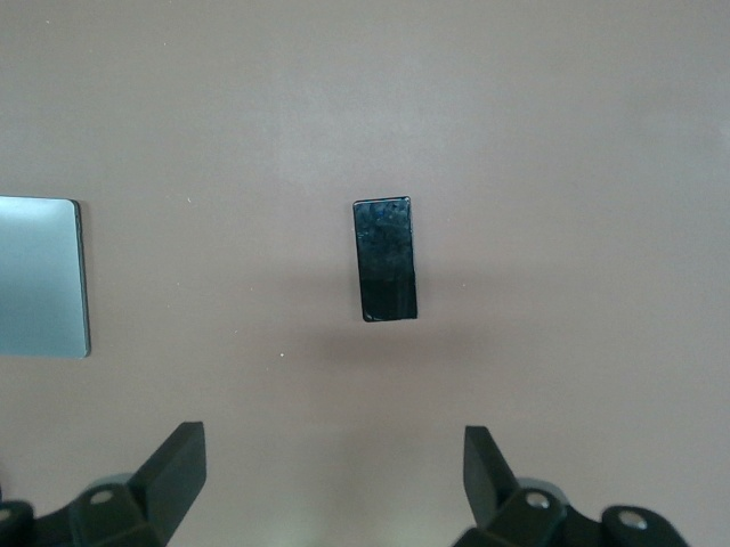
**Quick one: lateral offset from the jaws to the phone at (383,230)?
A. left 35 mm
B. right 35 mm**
B

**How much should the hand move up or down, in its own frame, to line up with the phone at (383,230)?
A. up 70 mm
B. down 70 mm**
A

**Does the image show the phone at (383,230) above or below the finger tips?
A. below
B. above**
B

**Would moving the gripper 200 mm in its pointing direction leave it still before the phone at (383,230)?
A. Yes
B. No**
A

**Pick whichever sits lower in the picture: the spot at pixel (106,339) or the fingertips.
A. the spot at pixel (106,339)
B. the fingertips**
B

